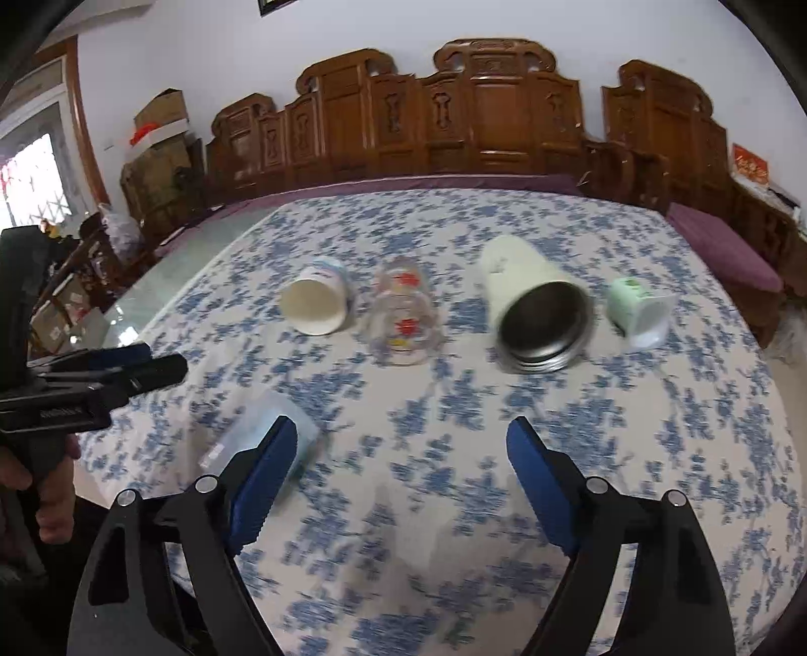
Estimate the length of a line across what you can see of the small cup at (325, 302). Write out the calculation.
Real size ≈ 6.9 cm
Opposite edges: (298, 275), (344, 321)
Size in pixels = √((344 - 298)² + (321 - 275)²) = 65 px
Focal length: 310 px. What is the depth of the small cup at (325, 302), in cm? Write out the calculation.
Distance = focal length × real size / size in pixels = 310 × 6.9 / 65 = 32.9 cm
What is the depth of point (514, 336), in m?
0.261
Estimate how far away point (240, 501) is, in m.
0.069
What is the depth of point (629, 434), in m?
0.194
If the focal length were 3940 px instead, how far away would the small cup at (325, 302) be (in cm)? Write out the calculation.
Distance = focal length × real size / size in pixels = 3940 × 6.9 / 65 = 418.2 cm
